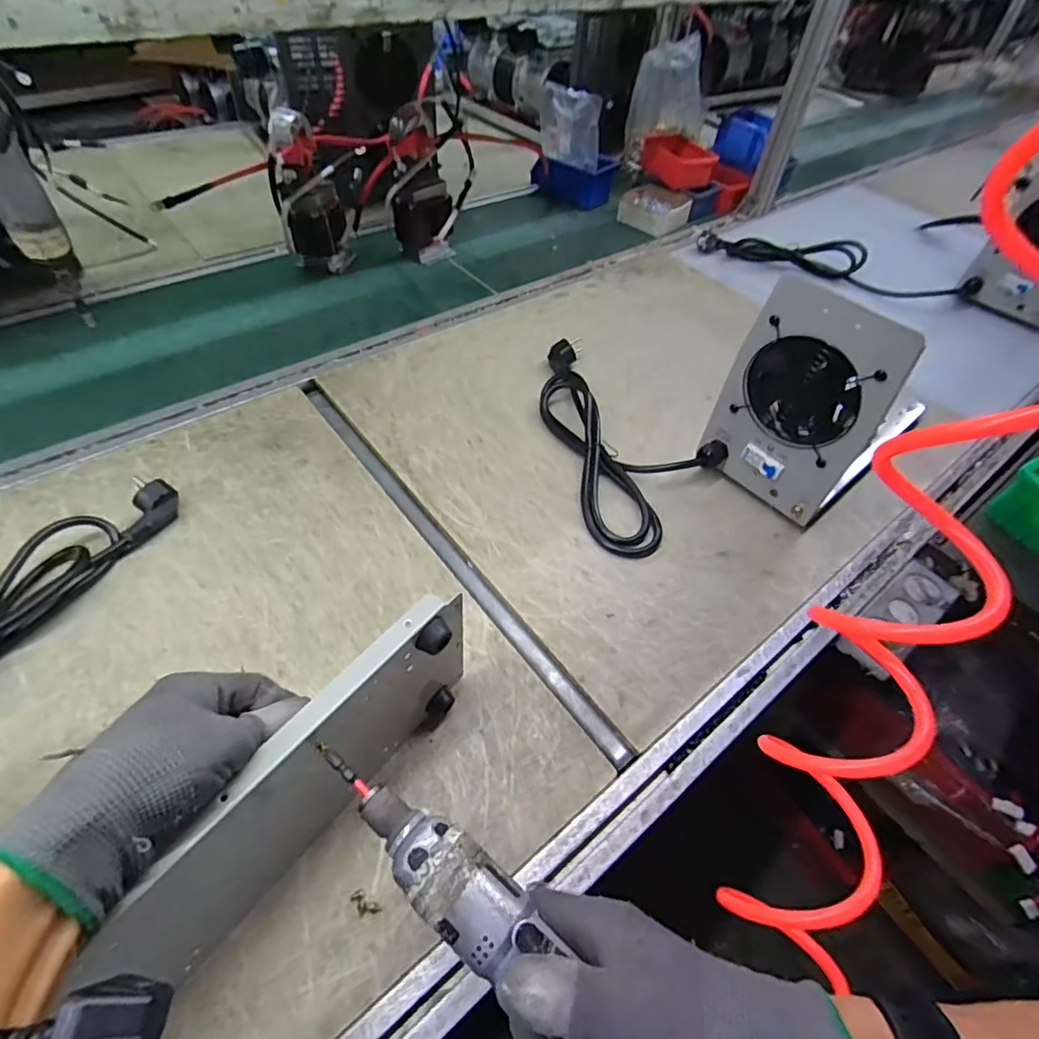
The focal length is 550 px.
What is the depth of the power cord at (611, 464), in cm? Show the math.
Opposite edges: (547, 354), (719, 467)
Actual span ≈ 25.4 cm
Span in the image = √((719 − 547)² + (467 − 354)²) = 206 px
Depth = focal length × actual span / span in the image = 550 × 25.4 / 206 = 67.8 cm
